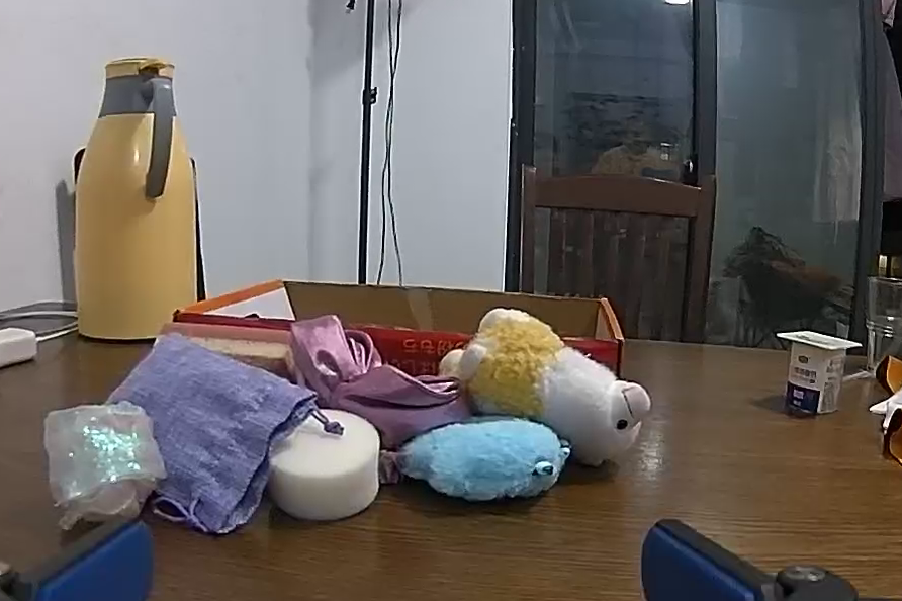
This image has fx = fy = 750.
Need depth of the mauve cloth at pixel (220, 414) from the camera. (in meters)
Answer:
0.378m.
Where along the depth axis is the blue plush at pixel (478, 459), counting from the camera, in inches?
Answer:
15.0in.
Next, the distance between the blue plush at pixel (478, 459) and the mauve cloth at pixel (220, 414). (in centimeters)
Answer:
13.5cm.
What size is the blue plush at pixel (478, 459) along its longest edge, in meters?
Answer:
0.091m.
